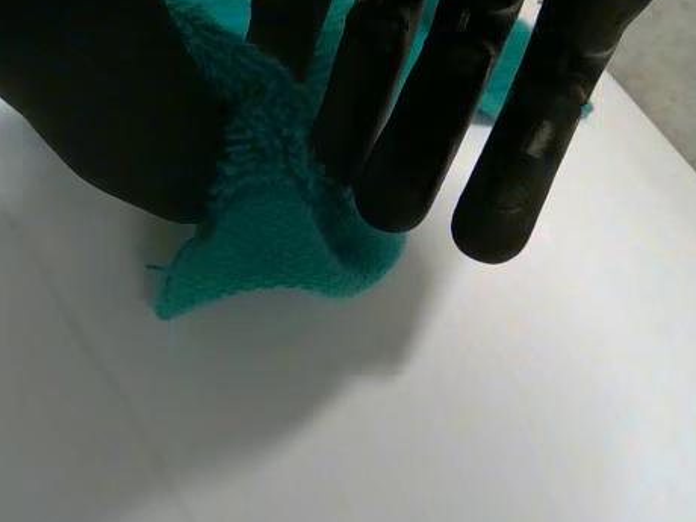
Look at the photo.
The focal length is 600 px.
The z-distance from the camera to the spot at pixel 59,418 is 3.5 in.
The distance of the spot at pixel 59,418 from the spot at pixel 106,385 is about 0.4 in.
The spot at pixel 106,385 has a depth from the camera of 3.8 in.
